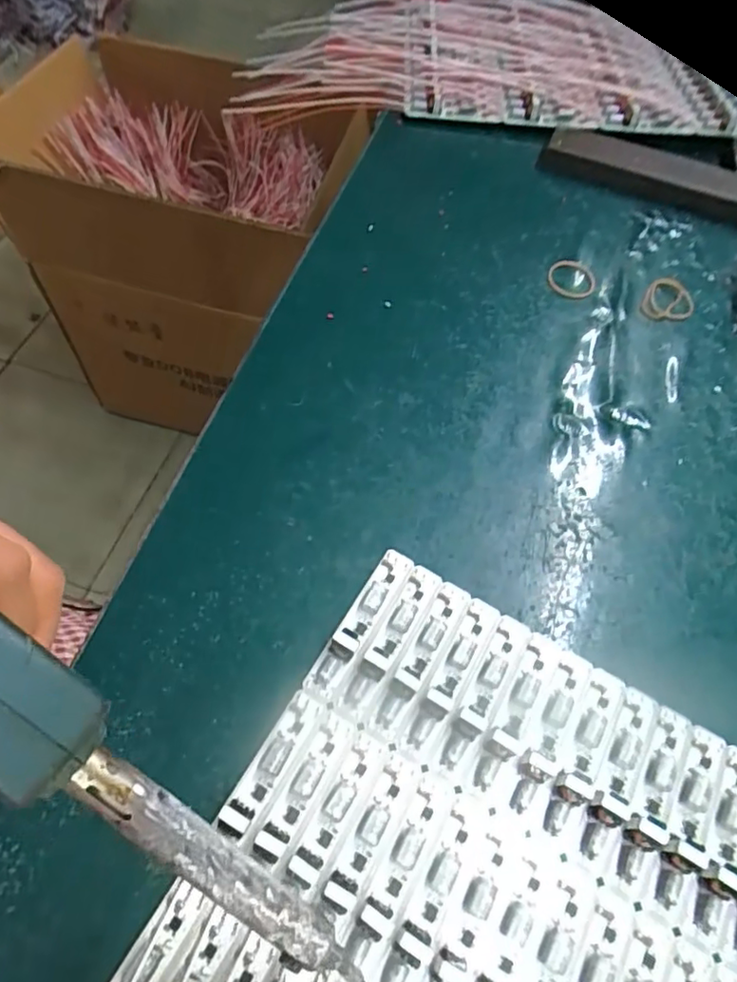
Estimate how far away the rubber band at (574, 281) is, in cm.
37.8
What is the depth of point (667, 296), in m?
0.37
